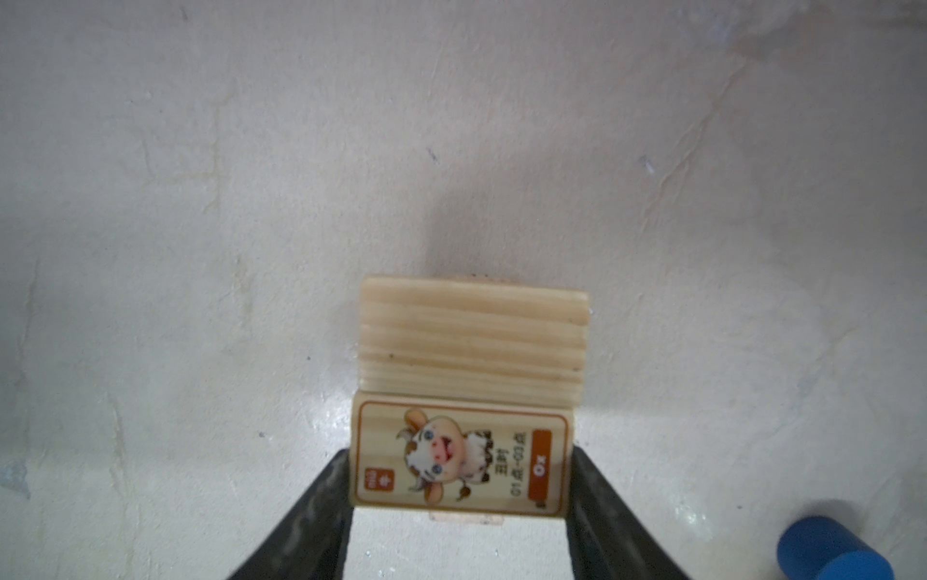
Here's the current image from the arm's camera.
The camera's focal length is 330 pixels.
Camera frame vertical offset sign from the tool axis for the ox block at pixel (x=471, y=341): Up
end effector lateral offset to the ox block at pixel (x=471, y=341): Right by 5mm
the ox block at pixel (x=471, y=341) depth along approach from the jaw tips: 8mm
